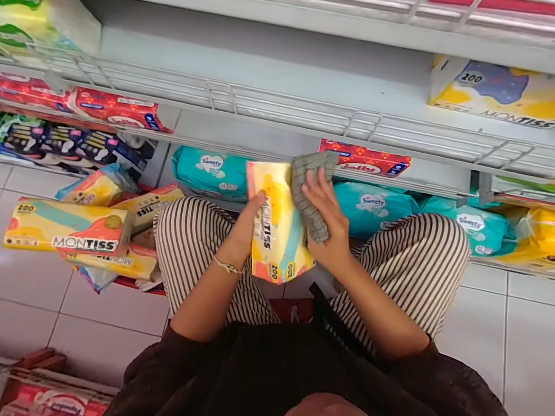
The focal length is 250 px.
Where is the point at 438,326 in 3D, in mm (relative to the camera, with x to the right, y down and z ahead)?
(294, 217, 450)

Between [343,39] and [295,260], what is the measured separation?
43.8 centimetres

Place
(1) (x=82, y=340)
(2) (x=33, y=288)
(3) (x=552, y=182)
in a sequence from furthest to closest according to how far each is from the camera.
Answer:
(2) (x=33, y=288)
(1) (x=82, y=340)
(3) (x=552, y=182)

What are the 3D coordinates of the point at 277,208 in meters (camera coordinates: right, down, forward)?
(0.000, 0.000, 0.362)

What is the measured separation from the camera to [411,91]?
465 mm

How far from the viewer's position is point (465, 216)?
2.034 feet

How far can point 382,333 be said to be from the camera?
1.313ft

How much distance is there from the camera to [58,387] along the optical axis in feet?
2.434

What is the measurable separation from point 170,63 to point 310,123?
31.7 cm

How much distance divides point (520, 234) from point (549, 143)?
305mm

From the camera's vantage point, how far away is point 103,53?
1.469ft

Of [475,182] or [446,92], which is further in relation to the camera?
[475,182]

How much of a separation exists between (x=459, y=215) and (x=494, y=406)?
436mm

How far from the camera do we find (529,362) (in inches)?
40.97

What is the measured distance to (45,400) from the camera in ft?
2.357

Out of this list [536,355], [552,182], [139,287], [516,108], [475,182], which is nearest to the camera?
[516,108]

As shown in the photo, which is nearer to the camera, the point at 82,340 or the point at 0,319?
the point at 82,340

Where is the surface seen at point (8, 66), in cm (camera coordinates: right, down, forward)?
(-51.8, -27.2, 47.6)

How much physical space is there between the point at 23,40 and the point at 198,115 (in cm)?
31.6

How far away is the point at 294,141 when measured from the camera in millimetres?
630

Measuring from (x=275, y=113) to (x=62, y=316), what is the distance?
1113 mm

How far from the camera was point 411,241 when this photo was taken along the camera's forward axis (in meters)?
0.464

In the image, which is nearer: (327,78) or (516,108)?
(516,108)
